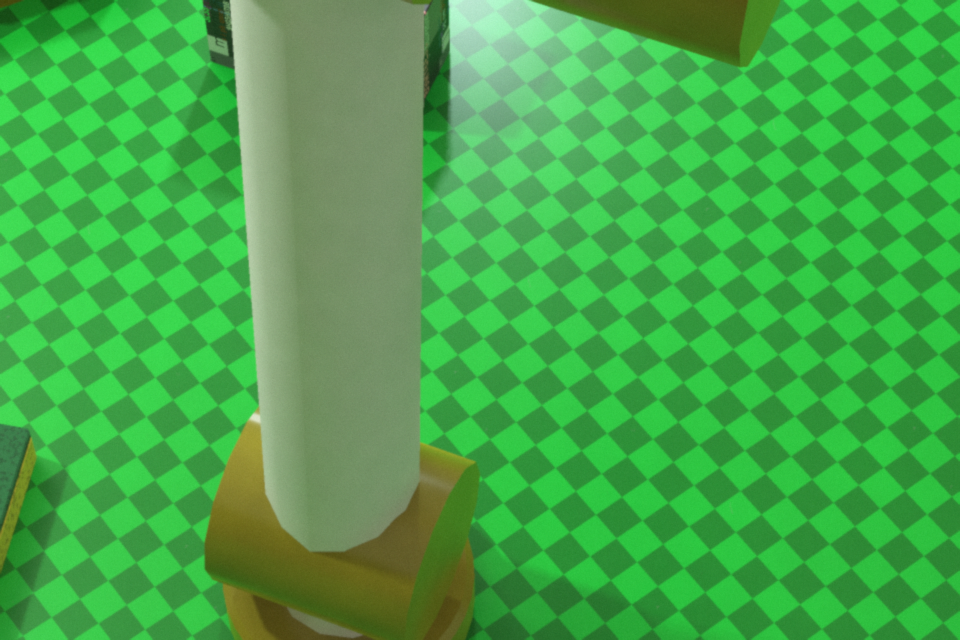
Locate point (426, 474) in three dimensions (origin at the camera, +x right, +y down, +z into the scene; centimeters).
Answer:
(-2.7, 7.8, 147.2)

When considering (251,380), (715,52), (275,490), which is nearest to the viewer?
(715,52)

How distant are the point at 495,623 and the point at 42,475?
0.878 feet

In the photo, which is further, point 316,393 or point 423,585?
point 423,585

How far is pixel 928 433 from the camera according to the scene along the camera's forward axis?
5.387ft

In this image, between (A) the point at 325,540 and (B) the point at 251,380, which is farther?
(B) the point at 251,380

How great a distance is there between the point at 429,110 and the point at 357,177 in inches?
21.58

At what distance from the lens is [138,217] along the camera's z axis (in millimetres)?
1719

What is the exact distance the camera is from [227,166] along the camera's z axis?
1.737 metres

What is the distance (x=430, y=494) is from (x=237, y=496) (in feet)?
0.319

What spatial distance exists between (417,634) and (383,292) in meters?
0.275

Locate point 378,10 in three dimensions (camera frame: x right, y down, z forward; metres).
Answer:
(-0.039, -0.120, 1.134)

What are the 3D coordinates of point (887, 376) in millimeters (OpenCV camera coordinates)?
(231, 32, 1661)

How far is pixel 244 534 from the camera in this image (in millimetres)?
1473

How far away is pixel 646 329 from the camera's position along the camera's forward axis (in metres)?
1.678

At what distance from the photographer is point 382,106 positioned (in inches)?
46.60

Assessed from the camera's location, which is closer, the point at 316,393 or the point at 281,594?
the point at 316,393

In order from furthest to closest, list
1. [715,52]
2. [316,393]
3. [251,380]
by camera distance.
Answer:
1. [251,380]
2. [316,393]
3. [715,52]

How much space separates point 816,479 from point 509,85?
0.318 meters

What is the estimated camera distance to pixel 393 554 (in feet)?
4.770

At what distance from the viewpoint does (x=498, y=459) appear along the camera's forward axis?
1.635m

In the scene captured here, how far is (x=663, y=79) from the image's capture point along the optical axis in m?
1.769

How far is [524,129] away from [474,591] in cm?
31.4
